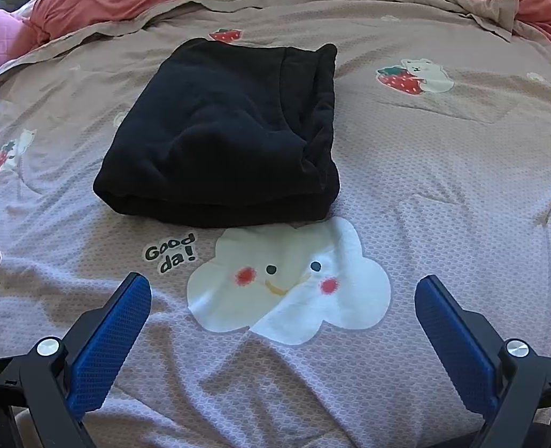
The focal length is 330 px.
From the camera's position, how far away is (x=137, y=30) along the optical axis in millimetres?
536

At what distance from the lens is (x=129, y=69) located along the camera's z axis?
430 mm

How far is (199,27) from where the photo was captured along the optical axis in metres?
0.494

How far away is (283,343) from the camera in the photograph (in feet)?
0.622

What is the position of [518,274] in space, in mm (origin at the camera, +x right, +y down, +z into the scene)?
(180, 43, 194)

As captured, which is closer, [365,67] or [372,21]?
[365,67]

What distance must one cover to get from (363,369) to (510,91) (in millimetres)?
376

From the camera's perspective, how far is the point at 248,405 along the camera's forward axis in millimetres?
175

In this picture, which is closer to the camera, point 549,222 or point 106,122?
point 549,222

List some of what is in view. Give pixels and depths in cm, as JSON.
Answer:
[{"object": "folded black garment", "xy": [227, 135], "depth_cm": 22.8}]

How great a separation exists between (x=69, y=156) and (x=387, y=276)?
0.366m

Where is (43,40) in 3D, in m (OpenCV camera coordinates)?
(-0.652, -0.481, 0.628)

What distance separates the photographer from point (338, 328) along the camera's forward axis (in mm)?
197

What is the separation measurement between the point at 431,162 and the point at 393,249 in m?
0.101

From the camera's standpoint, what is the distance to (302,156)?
21.7 centimetres

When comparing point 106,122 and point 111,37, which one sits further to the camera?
point 111,37

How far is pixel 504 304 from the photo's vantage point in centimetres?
18.5

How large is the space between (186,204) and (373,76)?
0.274 meters
